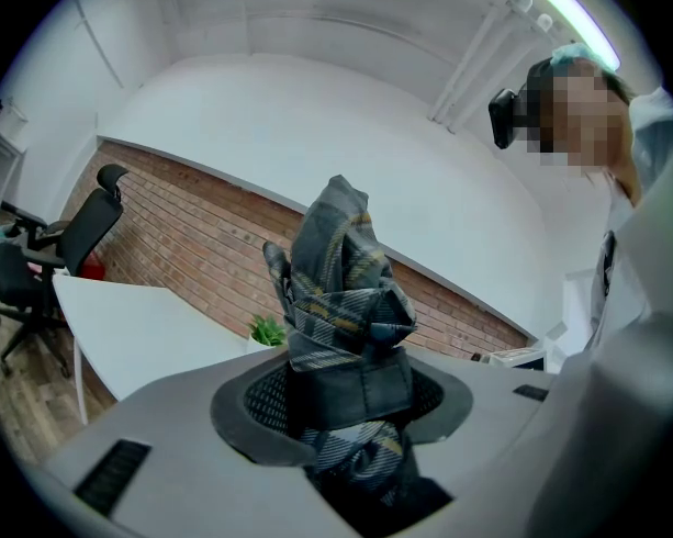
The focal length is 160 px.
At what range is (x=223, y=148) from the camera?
71.7 cm

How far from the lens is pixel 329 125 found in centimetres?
82.9

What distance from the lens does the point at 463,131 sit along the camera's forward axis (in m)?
1.07

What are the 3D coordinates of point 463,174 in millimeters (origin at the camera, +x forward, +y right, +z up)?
(938, 942, 702)

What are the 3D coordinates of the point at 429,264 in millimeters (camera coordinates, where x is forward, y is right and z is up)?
(775, 474, 24)

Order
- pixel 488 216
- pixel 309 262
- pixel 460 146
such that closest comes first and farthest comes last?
pixel 309 262
pixel 488 216
pixel 460 146

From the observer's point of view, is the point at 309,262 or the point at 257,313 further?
the point at 257,313

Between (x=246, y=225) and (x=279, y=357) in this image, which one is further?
(x=246, y=225)

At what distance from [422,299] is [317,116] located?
1311 mm

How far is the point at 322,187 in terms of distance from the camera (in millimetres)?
752

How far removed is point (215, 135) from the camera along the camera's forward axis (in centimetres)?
72.3

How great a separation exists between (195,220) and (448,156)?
5.761 ft

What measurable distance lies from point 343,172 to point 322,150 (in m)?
0.19

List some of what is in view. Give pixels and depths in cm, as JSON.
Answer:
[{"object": "umbrella", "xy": [340, 303], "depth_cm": 7.7}]

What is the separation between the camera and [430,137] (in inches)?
37.43

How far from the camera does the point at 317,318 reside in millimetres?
80

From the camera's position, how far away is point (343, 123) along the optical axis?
2.778 ft

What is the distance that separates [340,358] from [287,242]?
0.82 metres
